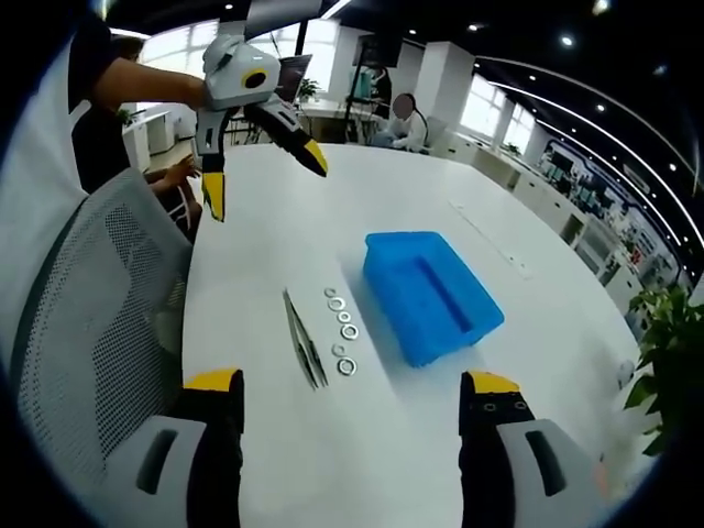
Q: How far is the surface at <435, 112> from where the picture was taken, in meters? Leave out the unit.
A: 3.274
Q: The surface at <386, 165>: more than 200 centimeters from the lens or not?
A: no
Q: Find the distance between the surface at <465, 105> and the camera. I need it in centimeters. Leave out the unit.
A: 329.4
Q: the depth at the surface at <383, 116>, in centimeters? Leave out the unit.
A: 221.5
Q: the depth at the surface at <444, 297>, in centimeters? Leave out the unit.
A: 31.0
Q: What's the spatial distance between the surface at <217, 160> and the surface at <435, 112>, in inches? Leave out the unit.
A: 172.8
